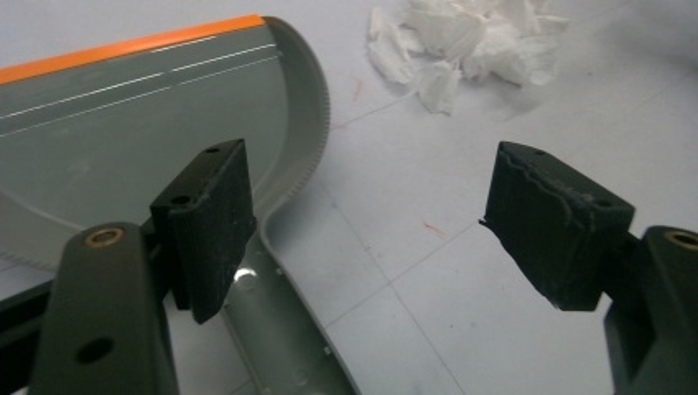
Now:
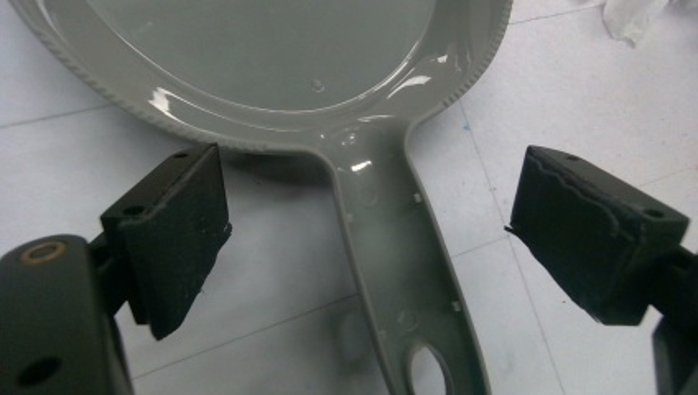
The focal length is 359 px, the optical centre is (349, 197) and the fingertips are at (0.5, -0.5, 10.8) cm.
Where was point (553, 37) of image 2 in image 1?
[388, 122]
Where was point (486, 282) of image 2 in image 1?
[380, 327]
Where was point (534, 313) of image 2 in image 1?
[429, 343]
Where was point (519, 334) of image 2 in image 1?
[420, 365]
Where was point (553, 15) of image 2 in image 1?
[383, 107]
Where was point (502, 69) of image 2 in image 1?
[353, 155]
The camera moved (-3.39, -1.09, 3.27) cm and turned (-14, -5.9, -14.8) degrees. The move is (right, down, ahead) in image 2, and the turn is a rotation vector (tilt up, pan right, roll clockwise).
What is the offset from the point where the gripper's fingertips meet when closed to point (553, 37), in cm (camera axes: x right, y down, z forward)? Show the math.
In image 1: (388, 122)
Lens distortion: small
With the camera's turn undone = (388, 122) rotated by (14, 5.9, 14.8) degrees = (463, 41)
Shift in x = 463 - 553 = -90 px
Pixels from centre = 463 - 349 = 114 px
Depth = (focal length * move right - pixels from centre * move ahead) / shift = (359 * (-3.39) - 114 * 3.27) / (-90) = (-1217.01 - 372.78) / (-90) = -1589.79 / (-90) = 17.7 cm
Right of the camera: about 10.2 cm
Down from the camera: about -8.0 cm
Offset = (right, down, depth) - fingertips = (10.2, -8.0, 17.7) - (0.5, -0.5, 10.8) = (9.7, -7.5, 6.9) cm
If I closed now, would that point be between the fingertips? no
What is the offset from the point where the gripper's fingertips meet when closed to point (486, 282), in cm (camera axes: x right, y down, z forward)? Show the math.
In image 1: (380, 327)
Lens distortion: small
With the camera's turn undone = (380, 327) rotated by (14, 5.9, 14.8) degrees = (393, 244)
Shift in x = 393 - 486 = -93 px
Pixels from centre = 393 - 349 = 44 px
Depth = (focal length * move right - pixels from centre * move ahead) / shift = (359 * (-3.39) - 44 * 3.27) / (-93) = (-1217.01 - 143.88) / (-93) = -1360.89 / (-93) = 14.6 cm
Right of the camera = (x - centre x) * depth / focal length = (486 - 349) * 14.6 / 359 = 5.6 cm
Down from the camera = (y - centre y) * depth / focal length = (282 - 197) * 14.6 / 359 = 3.5 cm
Offset = (right, down, depth) - fingertips = (5.6, 3.5, 14.6) - (0.5, -0.5, 10.8) = (5.1, 4.0, 3.8) cm
If I closed now, would that point be between the fingertips? no
